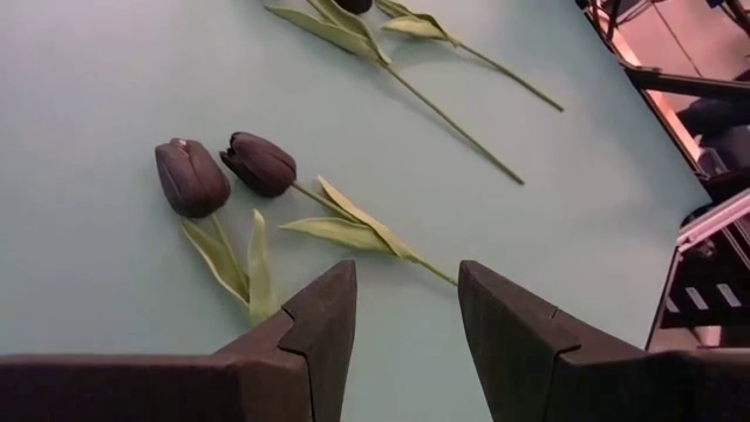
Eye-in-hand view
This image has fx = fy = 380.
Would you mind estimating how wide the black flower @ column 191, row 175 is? 0.031 m.
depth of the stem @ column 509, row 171 0.381 m.
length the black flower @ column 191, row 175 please 0.046 m.
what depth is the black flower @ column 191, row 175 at 0.206 m.
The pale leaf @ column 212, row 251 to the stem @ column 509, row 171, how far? 0.287 m.
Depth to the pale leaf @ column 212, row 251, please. 0.220 m.
